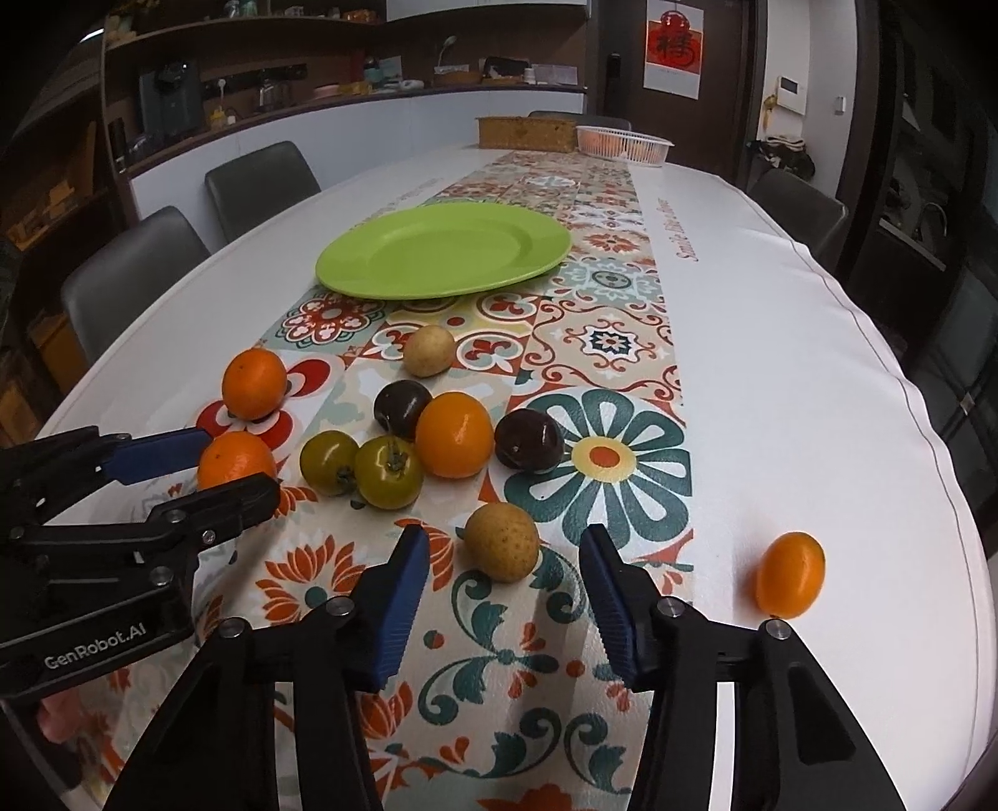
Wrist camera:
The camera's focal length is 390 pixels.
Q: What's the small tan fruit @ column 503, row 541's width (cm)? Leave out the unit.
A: 2.6
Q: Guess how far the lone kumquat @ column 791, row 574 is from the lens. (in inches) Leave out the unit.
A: 4.1
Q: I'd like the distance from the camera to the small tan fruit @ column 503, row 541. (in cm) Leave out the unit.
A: 12.2
